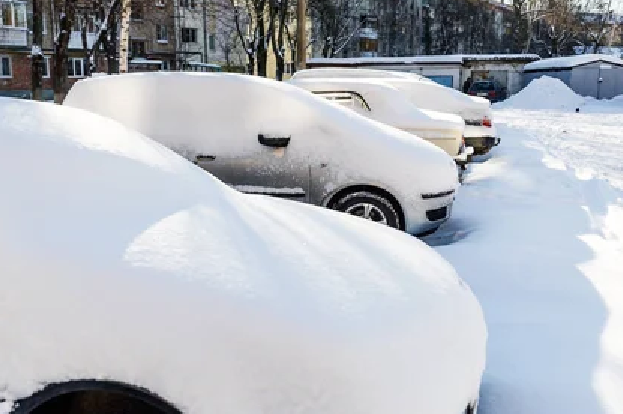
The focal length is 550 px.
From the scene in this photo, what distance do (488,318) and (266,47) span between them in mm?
25713

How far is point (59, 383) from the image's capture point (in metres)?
1.63

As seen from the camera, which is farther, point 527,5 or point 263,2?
point 527,5

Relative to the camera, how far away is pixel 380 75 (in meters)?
13.9

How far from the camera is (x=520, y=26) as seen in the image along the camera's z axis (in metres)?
36.5

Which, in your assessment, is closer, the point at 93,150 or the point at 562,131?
the point at 93,150

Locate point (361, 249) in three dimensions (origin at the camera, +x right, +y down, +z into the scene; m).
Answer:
(0.21, 0.18, 2.29)

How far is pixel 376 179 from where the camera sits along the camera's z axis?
15.8 ft

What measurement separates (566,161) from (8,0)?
3306cm

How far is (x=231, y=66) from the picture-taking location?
45257mm

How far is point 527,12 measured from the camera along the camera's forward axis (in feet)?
117

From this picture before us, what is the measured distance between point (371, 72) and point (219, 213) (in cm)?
1223

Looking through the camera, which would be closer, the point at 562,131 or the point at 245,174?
the point at 245,174

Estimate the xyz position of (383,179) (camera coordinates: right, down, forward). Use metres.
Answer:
(0.64, -0.25, 4.83)

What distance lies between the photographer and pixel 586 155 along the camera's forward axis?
11.0 metres

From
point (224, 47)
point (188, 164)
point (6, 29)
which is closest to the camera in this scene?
point (188, 164)

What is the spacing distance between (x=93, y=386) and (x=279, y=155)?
3.43 metres

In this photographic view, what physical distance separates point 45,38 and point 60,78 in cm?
2227

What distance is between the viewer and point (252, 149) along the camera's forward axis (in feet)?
16.2

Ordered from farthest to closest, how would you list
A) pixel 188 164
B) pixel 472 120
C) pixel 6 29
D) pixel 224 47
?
pixel 224 47, pixel 6 29, pixel 472 120, pixel 188 164

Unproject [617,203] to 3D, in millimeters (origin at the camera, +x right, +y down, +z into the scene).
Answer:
(3799, -49, 6679)

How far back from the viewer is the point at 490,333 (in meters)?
3.16

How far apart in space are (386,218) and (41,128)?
3.20 meters
